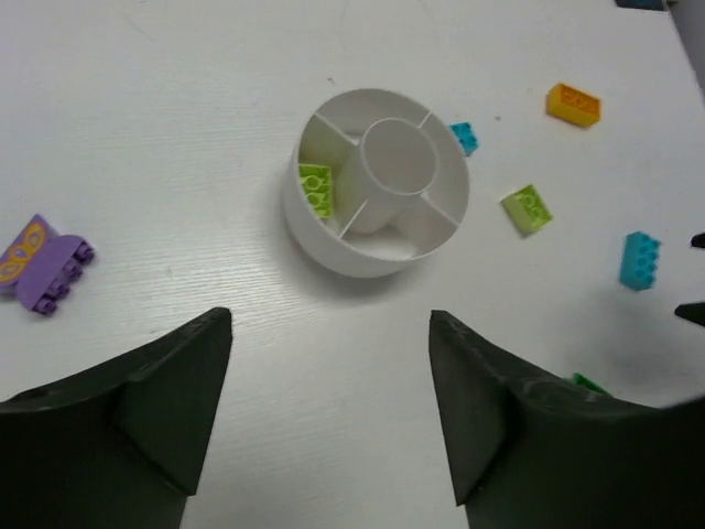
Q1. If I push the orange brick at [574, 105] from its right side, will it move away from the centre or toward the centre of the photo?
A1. Toward the centre

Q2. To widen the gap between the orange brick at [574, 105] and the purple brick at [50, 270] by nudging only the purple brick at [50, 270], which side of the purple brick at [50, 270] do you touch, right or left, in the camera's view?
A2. Right

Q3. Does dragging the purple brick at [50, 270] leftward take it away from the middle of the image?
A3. Yes

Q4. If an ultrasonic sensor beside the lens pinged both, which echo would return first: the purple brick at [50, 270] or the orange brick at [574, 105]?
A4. The purple brick

